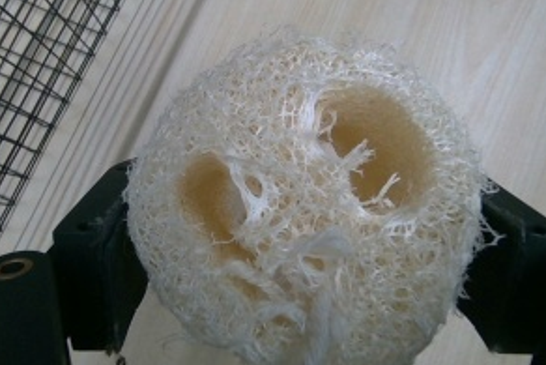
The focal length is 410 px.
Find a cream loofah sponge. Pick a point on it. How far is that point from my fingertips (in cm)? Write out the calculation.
Where the fingertips would meet: pixel (287, 184), depth ≈ 11.4 cm
Cream loofah sponge: pixel (305, 214), depth ≈ 6.6 cm
Ahead = object depth - fingertip depth = 6.6 - 11.4 = -4.8 cm
Right of the fingertips ≈ -0.1 cm
Down from the fingertips ≈ 0.2 cm
Total distance = sqrt(ahead^2 + right^2 + down^2) = sqrt((-4.8)^2 + (-0.1)^2 + 0.2^2) = 4.8 cm
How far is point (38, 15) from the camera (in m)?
0.203
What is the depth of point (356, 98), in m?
0.073
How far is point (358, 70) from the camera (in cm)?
7.2
